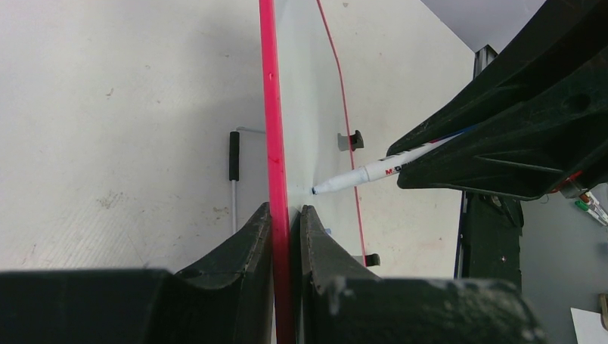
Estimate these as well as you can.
Seen from the camera, which is farther off, the marker at (360, 175) or the surface at (206, 221)?
A. the surface at (206, 221) B. the marker at (360, 175)
=> A
Seen from the camera, which is farther off, the surface at (417, 322) or the surface at (572, 184)?
A. the surface at (572, 184) B. the surface at (417, 322)
=> A
Seen from the camera, which is farther off, the surface at (269, 70) or the surface at (478, 168)?
A. the surface at (269, 70) B. the surface at (478, 168)
=> B
